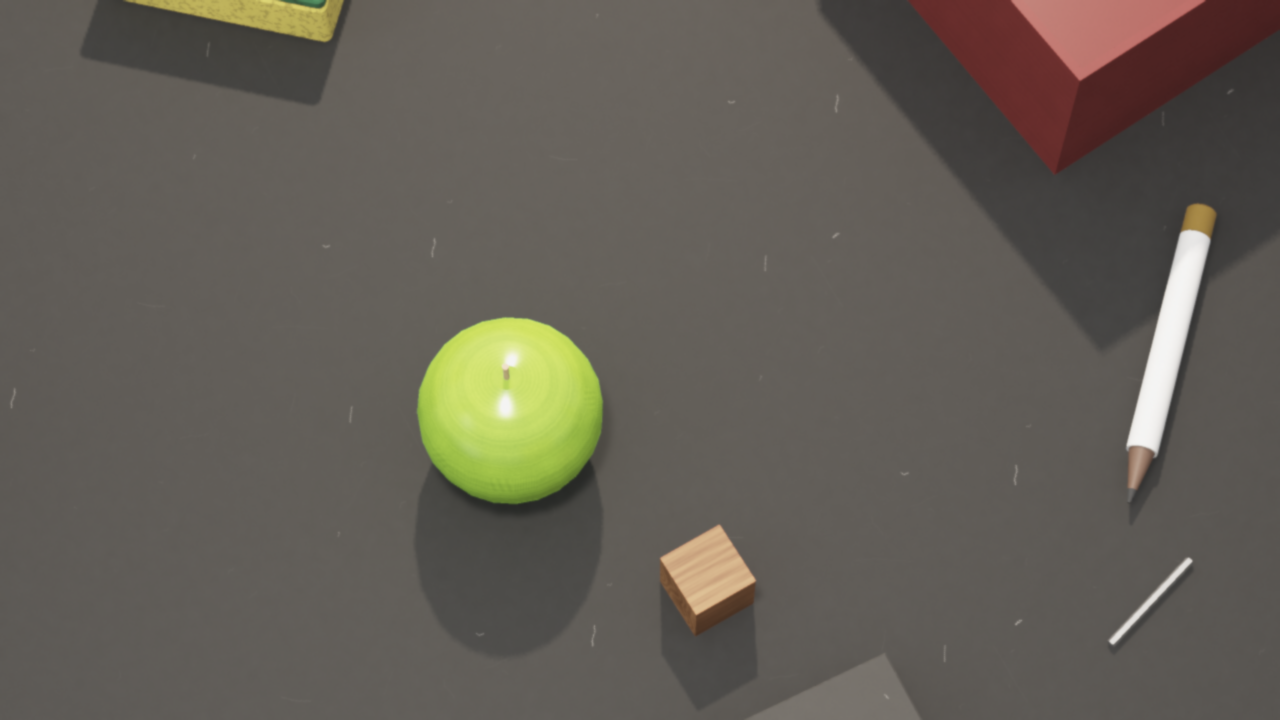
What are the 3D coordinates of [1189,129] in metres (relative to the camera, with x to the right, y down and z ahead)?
(0.223, -0.094, 1.235)

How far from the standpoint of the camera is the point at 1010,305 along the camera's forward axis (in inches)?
47.38

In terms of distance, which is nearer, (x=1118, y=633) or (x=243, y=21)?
(x=1118, y=633)

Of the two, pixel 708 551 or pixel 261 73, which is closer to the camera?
pixel 708 551

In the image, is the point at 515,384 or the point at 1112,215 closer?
the point at 515,384

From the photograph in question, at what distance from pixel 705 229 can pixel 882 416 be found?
4.17 inches

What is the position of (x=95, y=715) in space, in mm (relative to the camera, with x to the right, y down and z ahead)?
(-204, 133, 1138)

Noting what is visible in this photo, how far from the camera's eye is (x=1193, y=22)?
3.872 feet

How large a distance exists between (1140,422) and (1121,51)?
14.3 cm

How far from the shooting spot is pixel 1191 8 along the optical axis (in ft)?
3.827

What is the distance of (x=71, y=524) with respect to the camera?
1168 mm

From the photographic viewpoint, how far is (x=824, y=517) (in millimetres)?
1168

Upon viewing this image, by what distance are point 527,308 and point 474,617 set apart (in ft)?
0.426

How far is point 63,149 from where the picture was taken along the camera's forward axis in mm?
1233

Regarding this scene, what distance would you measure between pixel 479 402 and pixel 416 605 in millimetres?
89

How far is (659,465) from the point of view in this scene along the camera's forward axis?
1177 millimetres

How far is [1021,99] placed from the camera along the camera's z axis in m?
1.213

